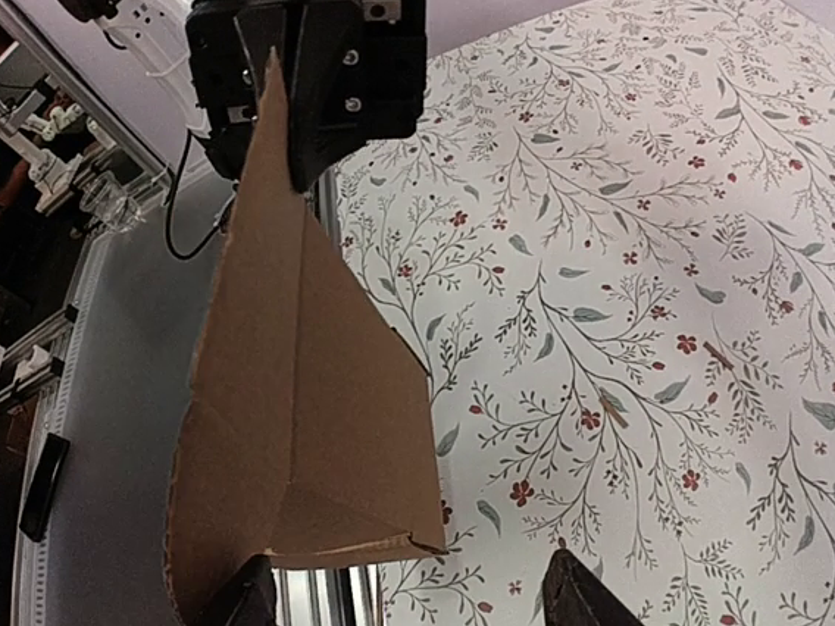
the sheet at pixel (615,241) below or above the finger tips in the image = above
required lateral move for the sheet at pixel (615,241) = right
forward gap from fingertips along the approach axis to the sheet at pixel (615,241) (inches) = 13.4
